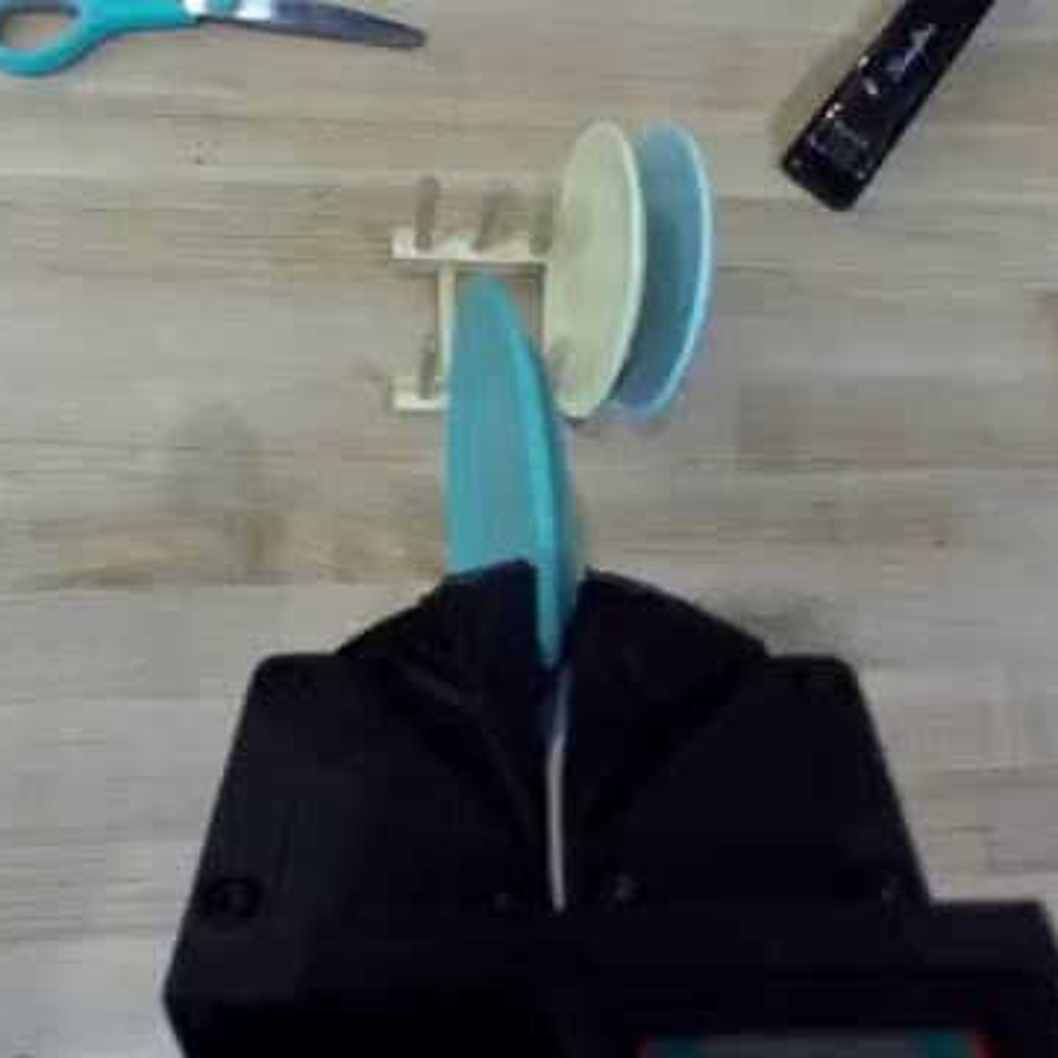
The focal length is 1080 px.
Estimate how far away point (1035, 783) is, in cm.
47.7
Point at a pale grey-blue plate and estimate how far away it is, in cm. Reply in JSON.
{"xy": [674, 263], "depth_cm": 39.4}
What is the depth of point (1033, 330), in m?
0.52
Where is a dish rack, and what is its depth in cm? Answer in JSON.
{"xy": [445, 248], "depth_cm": 47.3}
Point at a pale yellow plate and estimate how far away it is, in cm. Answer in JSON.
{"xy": [592, 265], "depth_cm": 42.1}
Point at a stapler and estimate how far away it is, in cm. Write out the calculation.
Location: (880, 95)
Edges: (856, 62), (918, 111)
Apparent span = √((918 - 856)² + (111 - 62)²) = 79 px
True span ≈ 3.6 cm
Distance from the camera = focal length · true span / apparent span = 1080 · 3.6 / 79 = 49.2 cm
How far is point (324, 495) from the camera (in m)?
0.46
